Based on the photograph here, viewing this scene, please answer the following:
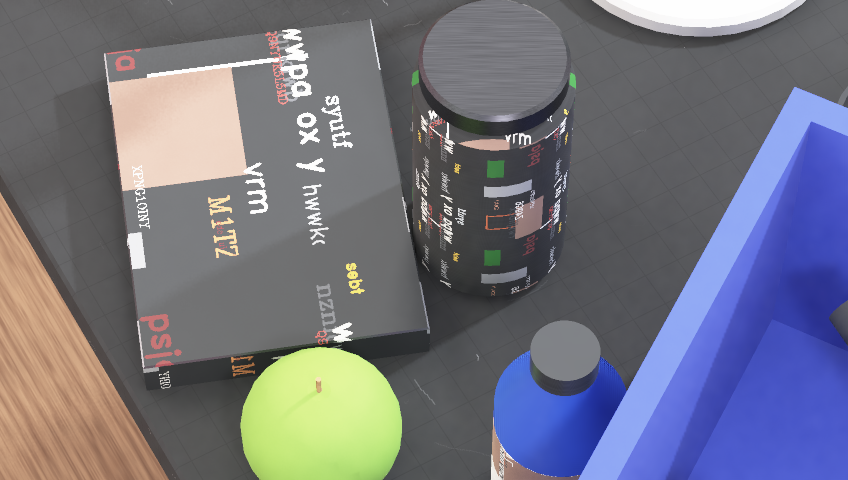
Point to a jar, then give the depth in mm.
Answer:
[491, 146], 1282 mm

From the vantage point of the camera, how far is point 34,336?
7.957 ft

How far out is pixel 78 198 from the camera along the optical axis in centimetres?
142.6

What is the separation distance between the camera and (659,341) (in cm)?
118.2

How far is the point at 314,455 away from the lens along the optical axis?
128.0cm

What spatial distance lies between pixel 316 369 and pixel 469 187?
0.110 m

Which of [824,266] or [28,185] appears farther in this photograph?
[28,185]

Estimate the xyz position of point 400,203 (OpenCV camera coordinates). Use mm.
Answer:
(-12, -18, 1398)

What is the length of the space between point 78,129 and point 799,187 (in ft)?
1.263

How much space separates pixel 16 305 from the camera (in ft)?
8.013

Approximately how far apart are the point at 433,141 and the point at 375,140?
0.407 feet

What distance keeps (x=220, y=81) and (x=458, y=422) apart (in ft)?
0.728

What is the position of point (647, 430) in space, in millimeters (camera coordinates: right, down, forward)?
(92, 79, 1169)

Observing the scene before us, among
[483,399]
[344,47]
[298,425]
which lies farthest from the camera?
[344,47]

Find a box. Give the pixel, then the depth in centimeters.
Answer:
[262,203], 139.8 centimeters

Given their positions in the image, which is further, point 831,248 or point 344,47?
point 344,47

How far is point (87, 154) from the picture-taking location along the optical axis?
144.1 cm

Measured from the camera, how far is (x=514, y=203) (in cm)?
132.1

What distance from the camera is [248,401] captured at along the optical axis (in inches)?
51.35
